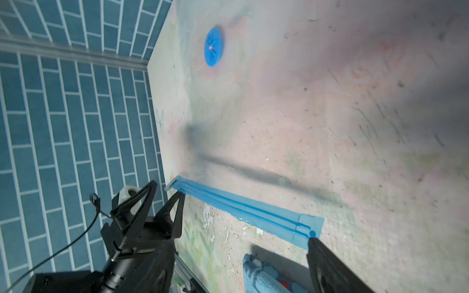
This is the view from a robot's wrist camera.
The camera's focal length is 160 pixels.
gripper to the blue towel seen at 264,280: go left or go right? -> right
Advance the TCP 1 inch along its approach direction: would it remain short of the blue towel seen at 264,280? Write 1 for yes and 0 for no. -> 1
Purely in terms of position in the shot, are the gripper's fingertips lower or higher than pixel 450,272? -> higher
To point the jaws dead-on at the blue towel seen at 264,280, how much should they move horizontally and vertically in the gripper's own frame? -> right by 0.036 m, then down by 0.149 m
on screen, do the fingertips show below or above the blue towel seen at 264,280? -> above
